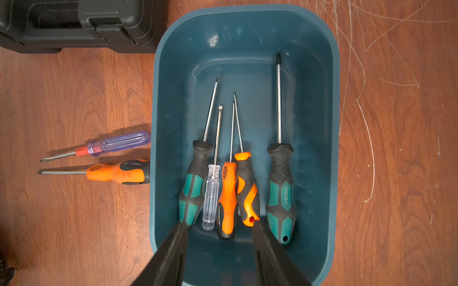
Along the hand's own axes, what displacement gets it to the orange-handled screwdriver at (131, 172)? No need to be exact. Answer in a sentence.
Shift 4 inches to the left, 1 inch down and 4 inches forward.
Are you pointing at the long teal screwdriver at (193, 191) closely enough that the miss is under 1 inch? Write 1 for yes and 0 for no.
0
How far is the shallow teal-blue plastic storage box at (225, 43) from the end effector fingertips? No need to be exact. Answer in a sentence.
Distance is 7 inches.
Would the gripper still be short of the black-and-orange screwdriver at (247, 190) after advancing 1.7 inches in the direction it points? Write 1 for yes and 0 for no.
1
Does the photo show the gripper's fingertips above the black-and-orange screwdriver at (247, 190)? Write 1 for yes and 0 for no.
0.
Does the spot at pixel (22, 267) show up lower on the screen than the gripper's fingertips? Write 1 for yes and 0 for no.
1.
